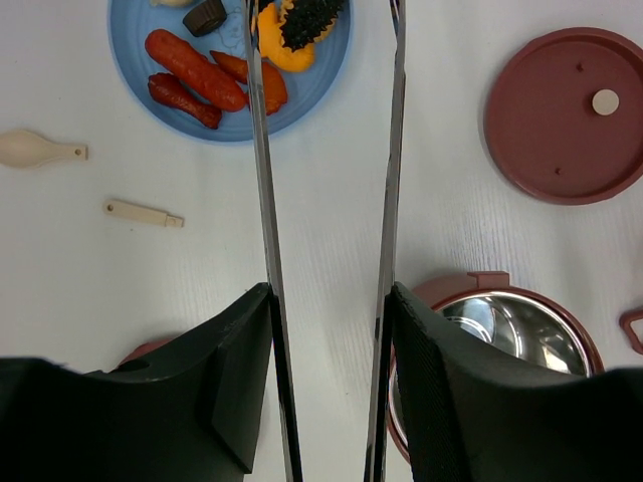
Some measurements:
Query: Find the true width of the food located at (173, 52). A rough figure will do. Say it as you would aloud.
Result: Twenty-seven millimetres
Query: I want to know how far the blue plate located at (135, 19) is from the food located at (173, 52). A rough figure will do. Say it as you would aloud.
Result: Fifty-nine millimetres
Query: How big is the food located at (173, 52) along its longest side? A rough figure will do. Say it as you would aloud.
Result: Ninety-one millimetres
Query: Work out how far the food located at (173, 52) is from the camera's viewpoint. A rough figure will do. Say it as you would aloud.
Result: Three hundred nine millimetres
